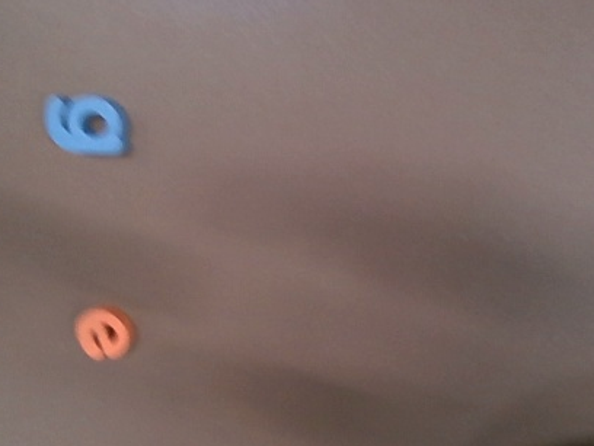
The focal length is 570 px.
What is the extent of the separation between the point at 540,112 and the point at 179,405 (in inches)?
8.60

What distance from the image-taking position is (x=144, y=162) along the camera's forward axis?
0.254 metres

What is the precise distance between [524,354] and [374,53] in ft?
0.509

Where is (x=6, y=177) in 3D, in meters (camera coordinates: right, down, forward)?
(-0.134, -0.021, 0.259)

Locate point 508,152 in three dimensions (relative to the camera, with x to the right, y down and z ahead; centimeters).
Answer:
(9.0, -3.0, 24.4)

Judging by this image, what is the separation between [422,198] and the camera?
0.251 meters

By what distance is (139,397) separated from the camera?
28.3cm

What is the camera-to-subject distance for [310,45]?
0.238m

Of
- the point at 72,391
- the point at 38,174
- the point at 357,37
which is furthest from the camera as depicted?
the point at 72,391

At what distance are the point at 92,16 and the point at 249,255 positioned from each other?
0.398ft

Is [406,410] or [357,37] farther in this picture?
[406,410]

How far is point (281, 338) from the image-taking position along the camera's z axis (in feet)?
0.889

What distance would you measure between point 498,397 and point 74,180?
0.227 m

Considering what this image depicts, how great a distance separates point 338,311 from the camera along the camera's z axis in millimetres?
266

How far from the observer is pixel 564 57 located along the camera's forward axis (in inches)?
9.20

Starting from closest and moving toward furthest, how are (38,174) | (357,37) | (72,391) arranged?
(357,37) < (38,174) < (72,391)

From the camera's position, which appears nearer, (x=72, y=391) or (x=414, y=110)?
(x=414, y=110)

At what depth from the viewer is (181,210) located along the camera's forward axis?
10.16 inches

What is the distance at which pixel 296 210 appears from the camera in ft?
0.837

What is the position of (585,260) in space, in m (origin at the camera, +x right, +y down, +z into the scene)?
(0.129, 0.017, 0.253)

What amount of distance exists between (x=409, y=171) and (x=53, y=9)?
165 millimetres

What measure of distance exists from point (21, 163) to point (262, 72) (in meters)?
0.118

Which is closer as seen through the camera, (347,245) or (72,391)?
(347,245)
